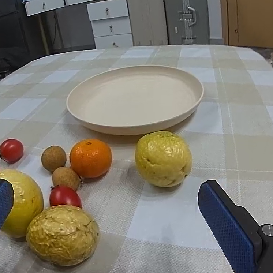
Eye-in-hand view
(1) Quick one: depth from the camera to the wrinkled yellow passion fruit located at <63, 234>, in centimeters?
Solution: 12.1
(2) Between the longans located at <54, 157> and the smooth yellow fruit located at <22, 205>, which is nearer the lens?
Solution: smooth yellow fruit
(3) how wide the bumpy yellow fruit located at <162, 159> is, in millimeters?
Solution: 46
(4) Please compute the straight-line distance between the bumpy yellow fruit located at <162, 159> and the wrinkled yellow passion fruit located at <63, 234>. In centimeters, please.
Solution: 9.1
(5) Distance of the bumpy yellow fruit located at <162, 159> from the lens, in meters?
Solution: 0.165
